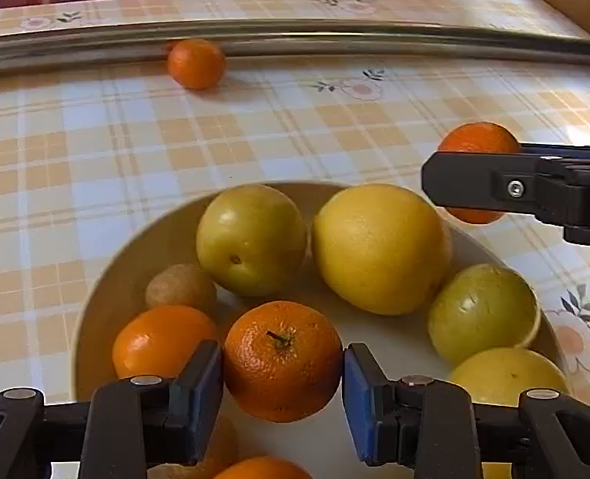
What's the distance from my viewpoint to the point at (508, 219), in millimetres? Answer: The camera is 327 mm from the point at (508, 219).
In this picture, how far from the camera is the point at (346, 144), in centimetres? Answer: Depth: 35.2 cm.
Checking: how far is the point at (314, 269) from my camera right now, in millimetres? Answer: Roughly 259 mm.
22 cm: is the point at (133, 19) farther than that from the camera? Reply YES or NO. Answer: YES
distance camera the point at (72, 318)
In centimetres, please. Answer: About 22.9 cm from the camera.
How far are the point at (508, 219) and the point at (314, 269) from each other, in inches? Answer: Close to 5.5 in.
